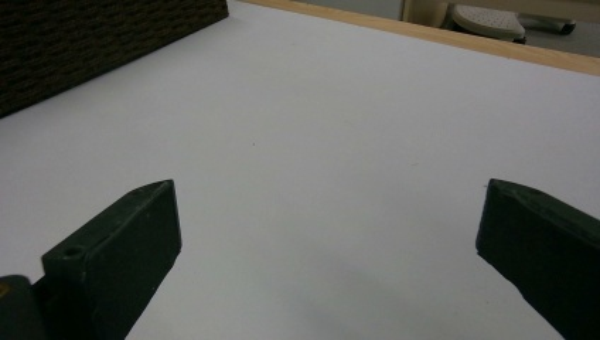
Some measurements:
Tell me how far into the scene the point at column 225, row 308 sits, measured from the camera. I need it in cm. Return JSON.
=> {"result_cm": 17.9}
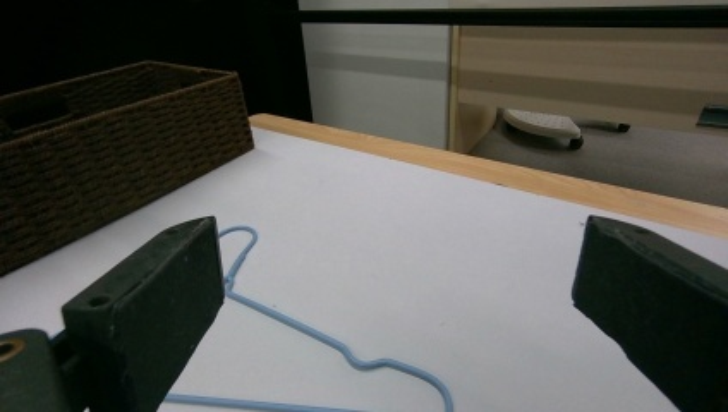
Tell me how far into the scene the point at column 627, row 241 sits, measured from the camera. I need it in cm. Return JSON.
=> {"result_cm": 7.7}
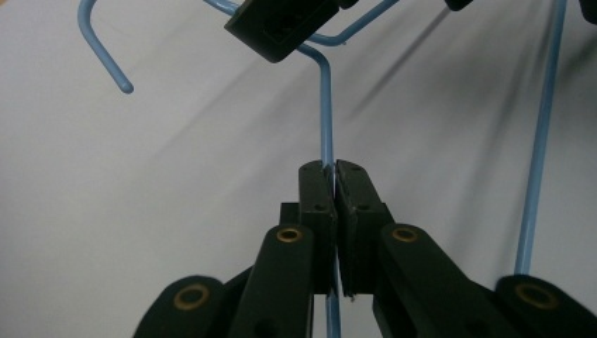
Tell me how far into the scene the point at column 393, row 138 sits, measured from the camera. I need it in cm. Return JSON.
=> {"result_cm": 16.4}
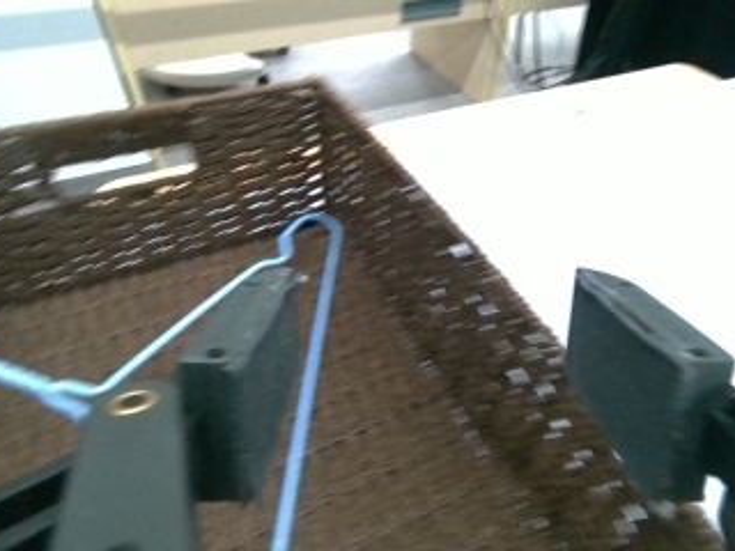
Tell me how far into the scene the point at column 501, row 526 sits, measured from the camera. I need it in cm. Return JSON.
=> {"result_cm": 24.0}
